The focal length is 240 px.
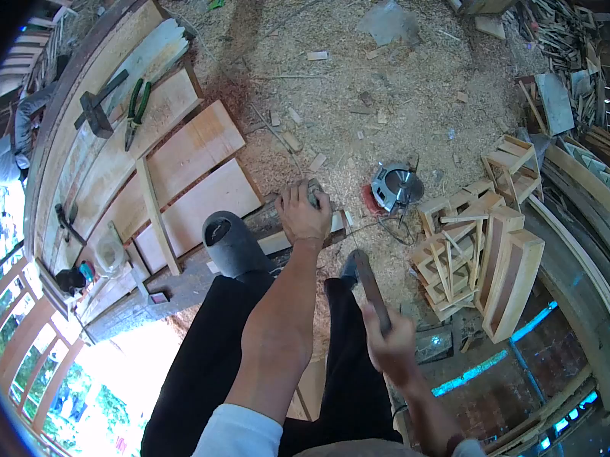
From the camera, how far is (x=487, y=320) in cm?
78.6

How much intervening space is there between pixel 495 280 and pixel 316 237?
2.826ft

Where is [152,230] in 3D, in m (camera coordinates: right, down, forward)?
(-0.423, 0.006, 0.550)

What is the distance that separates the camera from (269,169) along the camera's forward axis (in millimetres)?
930

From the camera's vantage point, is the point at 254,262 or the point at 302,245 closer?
the point at 302,245

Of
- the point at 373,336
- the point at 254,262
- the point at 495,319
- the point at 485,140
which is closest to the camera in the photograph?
the point at 373,336

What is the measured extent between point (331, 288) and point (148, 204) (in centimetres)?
69.6

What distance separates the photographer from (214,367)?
0.870 ft

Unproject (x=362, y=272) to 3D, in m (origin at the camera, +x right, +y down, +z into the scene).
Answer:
(0.084, 0.065, 0.331)

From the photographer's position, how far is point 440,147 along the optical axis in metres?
0.903

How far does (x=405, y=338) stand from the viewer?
0.845ft

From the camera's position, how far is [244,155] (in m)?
0.891

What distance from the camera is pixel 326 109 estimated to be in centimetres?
88.3

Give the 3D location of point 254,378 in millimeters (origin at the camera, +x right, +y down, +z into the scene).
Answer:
(-47, 131, 173)

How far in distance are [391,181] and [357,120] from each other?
0.301 m

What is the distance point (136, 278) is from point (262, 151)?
677 millimetres

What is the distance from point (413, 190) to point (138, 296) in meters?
1.106

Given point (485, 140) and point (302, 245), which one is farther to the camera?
point (485, 140)

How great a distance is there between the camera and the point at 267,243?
498mm

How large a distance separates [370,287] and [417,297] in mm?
1080

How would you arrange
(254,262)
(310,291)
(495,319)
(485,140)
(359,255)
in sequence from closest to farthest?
1. (310,291)
2. (359,255)
3. (254,262)
4. (495,319)
5. (485,140)

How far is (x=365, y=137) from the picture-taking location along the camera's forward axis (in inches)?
36.48

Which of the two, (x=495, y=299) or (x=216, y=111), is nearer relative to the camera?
(x=216, y=111)
